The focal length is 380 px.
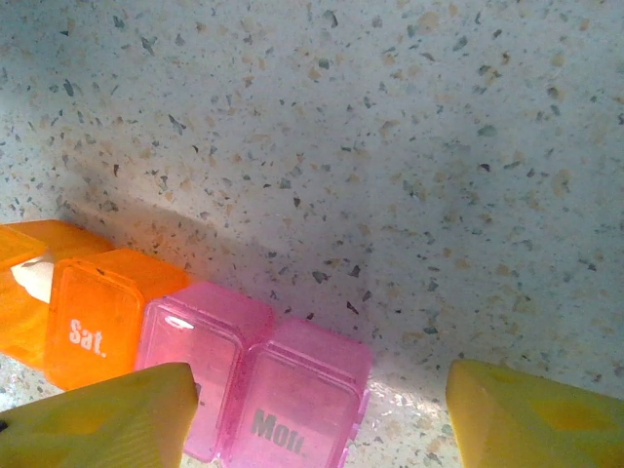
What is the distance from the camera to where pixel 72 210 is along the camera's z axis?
125 millimetres

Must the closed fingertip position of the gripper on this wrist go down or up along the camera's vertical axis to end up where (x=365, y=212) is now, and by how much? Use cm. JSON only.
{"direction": "up", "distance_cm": 4.1}

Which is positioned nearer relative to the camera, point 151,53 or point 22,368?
point 151,53

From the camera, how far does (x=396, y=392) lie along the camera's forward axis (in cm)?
10.3

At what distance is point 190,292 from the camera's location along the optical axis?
0.103 metres

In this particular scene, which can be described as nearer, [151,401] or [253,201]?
[151,401]

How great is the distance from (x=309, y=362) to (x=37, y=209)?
0.109 metres

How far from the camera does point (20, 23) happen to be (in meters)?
0.119

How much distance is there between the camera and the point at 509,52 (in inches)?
3.29

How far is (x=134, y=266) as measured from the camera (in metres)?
0.104

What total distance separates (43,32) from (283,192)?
93 mm

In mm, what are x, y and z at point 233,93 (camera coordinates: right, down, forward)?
(-22, -39, 103)

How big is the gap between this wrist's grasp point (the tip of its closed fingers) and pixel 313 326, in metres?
0.016

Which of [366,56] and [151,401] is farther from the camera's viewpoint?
[366,56]

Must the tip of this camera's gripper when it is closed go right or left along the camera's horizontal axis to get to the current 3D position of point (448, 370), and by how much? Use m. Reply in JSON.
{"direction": "right", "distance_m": 0.034}

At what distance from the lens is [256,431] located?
3.54 inches

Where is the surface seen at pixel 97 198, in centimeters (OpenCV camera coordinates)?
(-6.9, -1.3, 12.1)

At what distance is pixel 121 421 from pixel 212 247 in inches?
2.23

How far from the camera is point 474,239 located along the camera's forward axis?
3.61 inches

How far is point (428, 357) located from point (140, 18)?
0.403 ft

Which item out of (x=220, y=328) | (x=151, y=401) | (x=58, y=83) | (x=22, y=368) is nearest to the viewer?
(x=151, y=401)

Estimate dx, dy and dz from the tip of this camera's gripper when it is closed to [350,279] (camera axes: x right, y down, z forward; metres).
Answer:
(0.008, -0.024, 0.009)

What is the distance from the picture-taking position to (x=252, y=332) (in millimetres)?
94

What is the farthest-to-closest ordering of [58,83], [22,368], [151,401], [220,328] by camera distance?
[22,368]
[58,83]
[220,328]
[151,401]

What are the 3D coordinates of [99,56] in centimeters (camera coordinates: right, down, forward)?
(-6.4, -5.4, 11.3)

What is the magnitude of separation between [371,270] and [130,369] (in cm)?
6.9

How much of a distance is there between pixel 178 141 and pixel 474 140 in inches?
3.13
